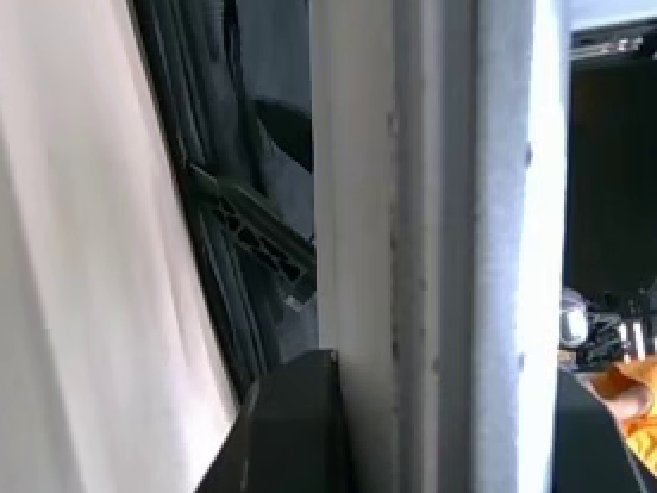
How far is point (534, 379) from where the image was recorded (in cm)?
5.7

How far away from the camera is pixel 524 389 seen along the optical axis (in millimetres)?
57

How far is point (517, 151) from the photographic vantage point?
56mm

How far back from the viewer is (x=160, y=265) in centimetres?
38.7

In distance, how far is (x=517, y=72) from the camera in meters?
0.056

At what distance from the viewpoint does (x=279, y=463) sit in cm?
7.0

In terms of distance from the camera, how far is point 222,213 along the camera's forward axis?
1.492 ft

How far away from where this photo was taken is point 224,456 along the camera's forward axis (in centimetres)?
7.2

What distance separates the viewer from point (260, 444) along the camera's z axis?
71 millimetres
